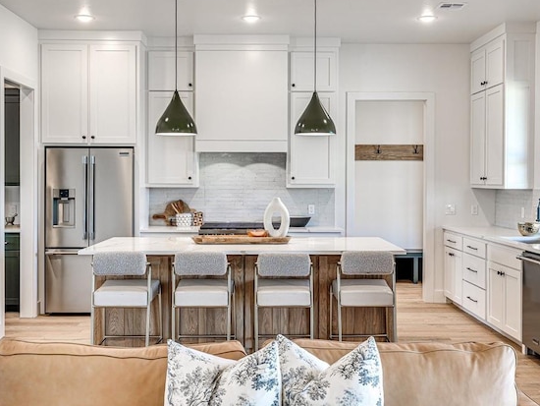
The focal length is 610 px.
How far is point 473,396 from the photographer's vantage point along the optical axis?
2029 mm

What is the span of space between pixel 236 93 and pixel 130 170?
4.45 ft

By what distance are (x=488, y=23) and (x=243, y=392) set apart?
505cm

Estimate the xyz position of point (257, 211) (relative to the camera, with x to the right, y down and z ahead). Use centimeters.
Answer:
(-14, 10, 687)

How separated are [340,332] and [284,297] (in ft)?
1.56

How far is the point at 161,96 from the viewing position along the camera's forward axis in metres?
6.51

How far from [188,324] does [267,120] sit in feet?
8.55

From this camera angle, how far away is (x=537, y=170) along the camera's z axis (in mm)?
5675

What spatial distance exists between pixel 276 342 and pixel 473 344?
0.73 m

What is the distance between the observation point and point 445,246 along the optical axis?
666 cm

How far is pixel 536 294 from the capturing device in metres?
4.44

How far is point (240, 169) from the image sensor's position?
270 inches

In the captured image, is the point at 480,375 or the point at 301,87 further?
the point at 301,87

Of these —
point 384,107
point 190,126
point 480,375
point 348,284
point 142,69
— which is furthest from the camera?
point 384,107

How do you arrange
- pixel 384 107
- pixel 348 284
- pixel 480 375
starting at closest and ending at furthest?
pixel 480 375 < pixel 348 284 < pixel 384 107

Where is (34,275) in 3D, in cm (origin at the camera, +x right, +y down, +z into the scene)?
(-235, 73, 609)

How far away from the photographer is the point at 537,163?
5.68m

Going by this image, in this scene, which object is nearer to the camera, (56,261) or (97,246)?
(97,246)

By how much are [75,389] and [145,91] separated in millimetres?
4826

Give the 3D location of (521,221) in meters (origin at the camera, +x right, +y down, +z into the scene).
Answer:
(2.49, 0.18, 6.00)

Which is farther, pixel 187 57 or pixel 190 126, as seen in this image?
pixel 187 57

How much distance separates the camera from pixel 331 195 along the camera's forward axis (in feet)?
22.3

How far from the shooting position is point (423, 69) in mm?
6715
